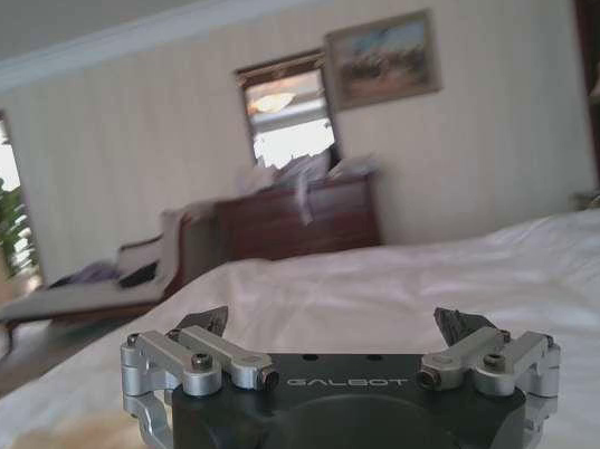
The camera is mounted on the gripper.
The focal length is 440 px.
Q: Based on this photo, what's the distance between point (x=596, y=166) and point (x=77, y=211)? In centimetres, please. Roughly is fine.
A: As the crow flies, point (x=596, y=166) to point (x=77, y=211) is 436cm.
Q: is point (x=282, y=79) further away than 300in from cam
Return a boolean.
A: false
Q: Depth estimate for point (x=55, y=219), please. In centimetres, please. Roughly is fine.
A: Relative to the camera, point (x=55, y=219) sits at a depth of 420cm.
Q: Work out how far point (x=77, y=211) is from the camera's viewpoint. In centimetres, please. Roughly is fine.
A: Point (x=77, y=211) appears at a camera distance of 413cm.
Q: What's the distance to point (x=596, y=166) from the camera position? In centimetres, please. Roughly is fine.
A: Relative to the camera, point (x=596, y=166) sits at a depth of 307cm.
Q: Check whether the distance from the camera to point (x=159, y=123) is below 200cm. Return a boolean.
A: false
